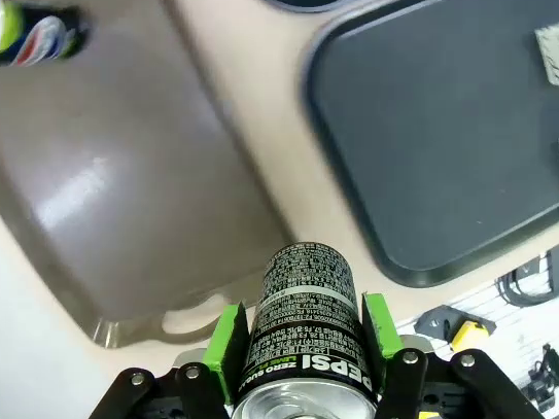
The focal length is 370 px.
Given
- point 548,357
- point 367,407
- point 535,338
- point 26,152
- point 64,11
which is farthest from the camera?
point 535,338

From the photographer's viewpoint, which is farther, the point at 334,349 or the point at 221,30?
the point at 221,30

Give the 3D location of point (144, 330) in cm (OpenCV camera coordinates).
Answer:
(-15.5, 13.9, 39.4)

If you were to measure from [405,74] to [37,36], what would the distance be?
279 mm

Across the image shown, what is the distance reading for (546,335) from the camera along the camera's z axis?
1.944 ft

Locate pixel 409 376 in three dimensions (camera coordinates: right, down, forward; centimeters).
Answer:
(3.8, 4.9, 9.8)

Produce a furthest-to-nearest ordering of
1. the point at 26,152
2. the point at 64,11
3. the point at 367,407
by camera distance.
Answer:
the point at 26,152
the point at 64,11
the point at 367,407

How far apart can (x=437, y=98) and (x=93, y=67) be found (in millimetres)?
295

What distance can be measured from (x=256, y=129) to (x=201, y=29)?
9.4cm

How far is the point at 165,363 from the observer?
0.43 metres

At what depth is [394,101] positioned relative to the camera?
28.4cm

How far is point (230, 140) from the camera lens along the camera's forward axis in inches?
12.06

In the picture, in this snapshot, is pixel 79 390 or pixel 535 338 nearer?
pixel 79 390

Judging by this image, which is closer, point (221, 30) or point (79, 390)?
point (221, 30)

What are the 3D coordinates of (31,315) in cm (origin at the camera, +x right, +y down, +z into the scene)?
(-34.7, 14.8, 42.6)

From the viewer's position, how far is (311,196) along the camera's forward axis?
1.064 feet

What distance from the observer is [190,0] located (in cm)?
25.9

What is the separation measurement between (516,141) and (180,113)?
11.79 inches

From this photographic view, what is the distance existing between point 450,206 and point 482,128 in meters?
0.08

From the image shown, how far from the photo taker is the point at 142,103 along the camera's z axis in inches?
11.63

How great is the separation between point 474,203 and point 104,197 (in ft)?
1.16

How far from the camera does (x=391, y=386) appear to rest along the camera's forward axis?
0.313 feet

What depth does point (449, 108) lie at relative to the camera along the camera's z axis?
28.3cm
